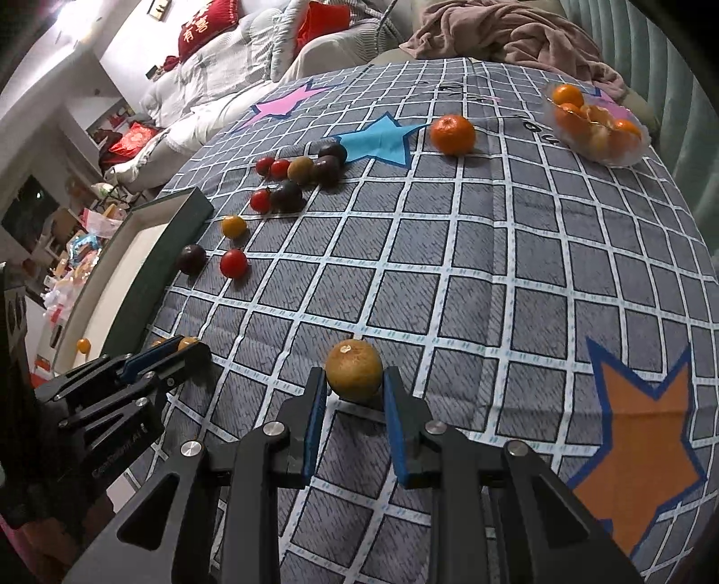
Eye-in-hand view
[INFO] the spot at (221, 99) behind the spot at (417, 377) (depth): 1.07 meters
[INFO] range to the spot at (442, 129): 0.18 meters
[INFO] distance camera to the spot at (172, 405): 0.16 meters
